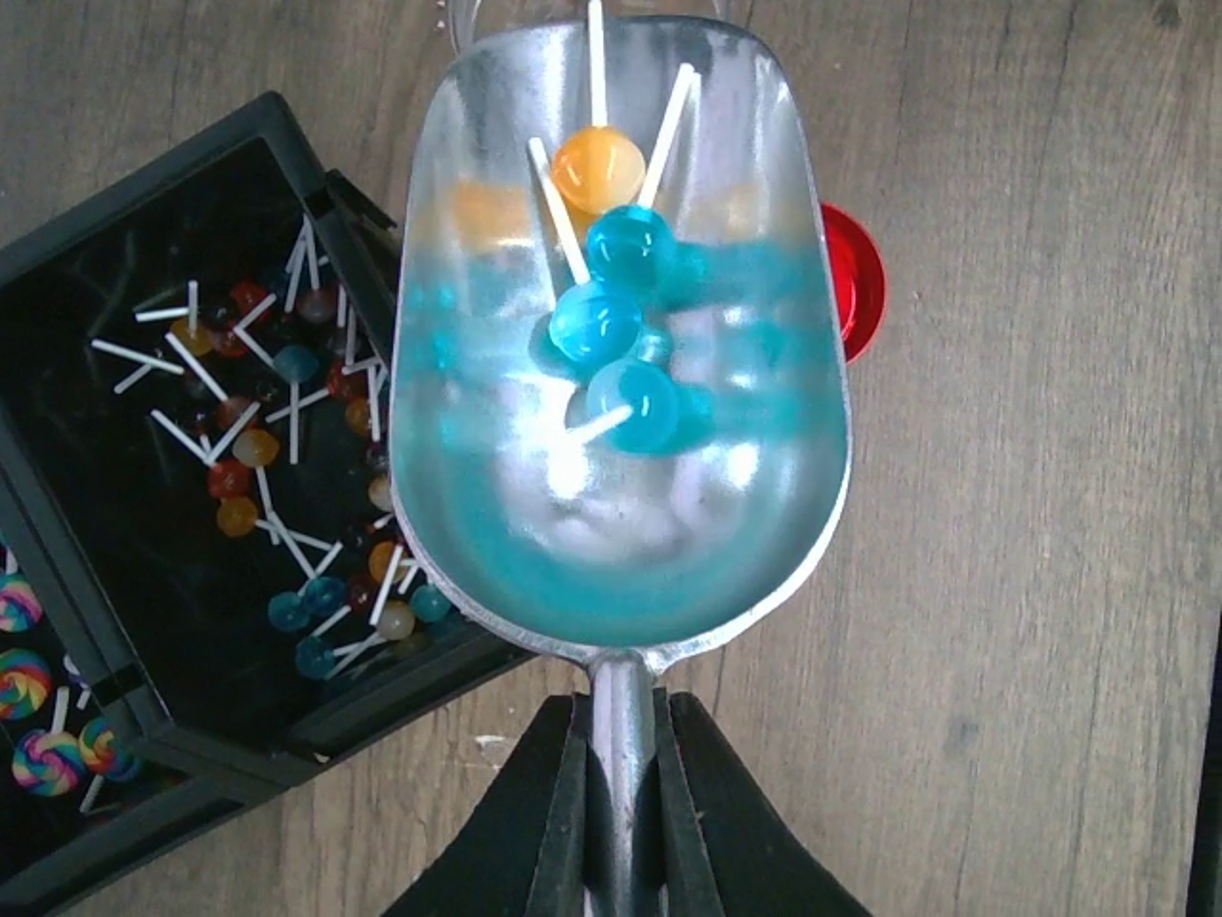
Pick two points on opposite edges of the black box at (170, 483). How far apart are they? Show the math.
True span ~ 19.1 cm
Opposite edges: (84, 204), (267, 797)
Apparent span = sqrt((267 - 84)**2 + (797 - 204)**2) = 621 px
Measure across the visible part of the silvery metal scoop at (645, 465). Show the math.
True span ~ 5.7 cm
Opposite edges: (394, 482), (850, 452)
Apparent span = sqrt((850 - 394)**2 + (482 - 452)**2) = 457 px
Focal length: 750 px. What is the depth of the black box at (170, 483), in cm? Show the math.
Depth = focal length * true span / apparent span = 750 * 19.1 / 621 = 23.1 cm
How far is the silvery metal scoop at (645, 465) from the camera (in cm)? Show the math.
Depth = focal length * true span / apparent span = 750 * 5.7 / 457 = 9.4 cm
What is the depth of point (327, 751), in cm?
24.9
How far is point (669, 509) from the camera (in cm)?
10.3
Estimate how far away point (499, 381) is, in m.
0.110
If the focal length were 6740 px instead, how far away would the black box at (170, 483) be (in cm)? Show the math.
Depth = focal length * true span / apparent span = 6740 * 19.1 / 621 = 207.3 cm
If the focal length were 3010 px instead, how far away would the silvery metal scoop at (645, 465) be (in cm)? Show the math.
Depth = focal length * true span / apparent span = 3010 * 5.7 / 457 = 37.5 cm
